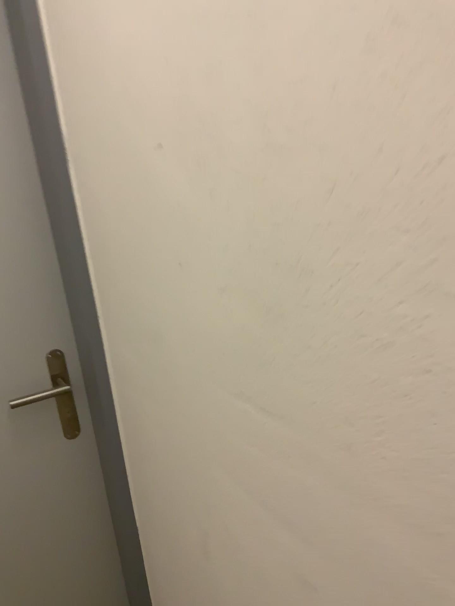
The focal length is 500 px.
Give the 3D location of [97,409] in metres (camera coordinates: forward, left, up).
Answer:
(1.16, 0.30, -0.26)

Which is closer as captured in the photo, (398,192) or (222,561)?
(398,192)

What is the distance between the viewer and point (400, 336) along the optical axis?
15.7 inches

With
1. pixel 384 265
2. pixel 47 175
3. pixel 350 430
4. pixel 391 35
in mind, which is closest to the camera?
pixel 391 35

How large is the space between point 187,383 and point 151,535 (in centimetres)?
58

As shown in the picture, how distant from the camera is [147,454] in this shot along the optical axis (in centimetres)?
104

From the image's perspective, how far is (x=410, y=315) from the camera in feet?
1.26

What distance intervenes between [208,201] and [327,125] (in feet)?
0.71

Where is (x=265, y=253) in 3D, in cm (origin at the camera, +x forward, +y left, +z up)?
(52, -4, 4)

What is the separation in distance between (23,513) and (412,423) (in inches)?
42.9

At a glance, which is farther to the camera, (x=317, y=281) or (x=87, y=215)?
(x=87, y=215)

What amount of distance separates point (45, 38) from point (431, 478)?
37.7 inches

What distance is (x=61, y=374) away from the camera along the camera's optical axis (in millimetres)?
1184

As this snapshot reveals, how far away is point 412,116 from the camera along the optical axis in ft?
1.12

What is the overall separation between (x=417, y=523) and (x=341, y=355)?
0.51 ft

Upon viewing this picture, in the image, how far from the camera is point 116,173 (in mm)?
812

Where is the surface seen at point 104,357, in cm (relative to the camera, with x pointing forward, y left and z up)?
(109, 27, -13)

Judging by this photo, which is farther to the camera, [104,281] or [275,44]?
[104,281]

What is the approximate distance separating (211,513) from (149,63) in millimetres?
686

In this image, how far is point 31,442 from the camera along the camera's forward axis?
1.17 meters

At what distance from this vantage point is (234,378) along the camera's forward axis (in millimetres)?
648

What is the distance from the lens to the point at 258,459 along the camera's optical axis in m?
0.65

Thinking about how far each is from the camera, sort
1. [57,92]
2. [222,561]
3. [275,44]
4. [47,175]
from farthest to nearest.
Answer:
[47,175] → [57,92] → [222,561] → [275,44]
